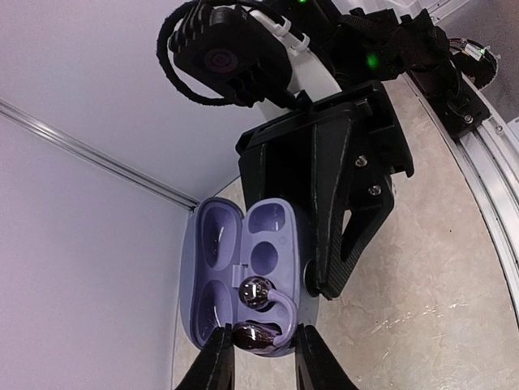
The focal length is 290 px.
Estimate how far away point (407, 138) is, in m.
0.389
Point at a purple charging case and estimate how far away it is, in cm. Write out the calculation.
Location: (229, 248)
Edge pixels: (181, 276), (307, 261)
Apparent size = √((307 − 181)² + (276 − 261)²) = 127 px
Real size ≈ 5.0 cm
Distance from the camera = focal length × real size / apparent size = 290 × 5.0 / 127 = 11.4 cm
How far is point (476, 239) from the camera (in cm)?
25.8
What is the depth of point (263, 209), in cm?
11.9
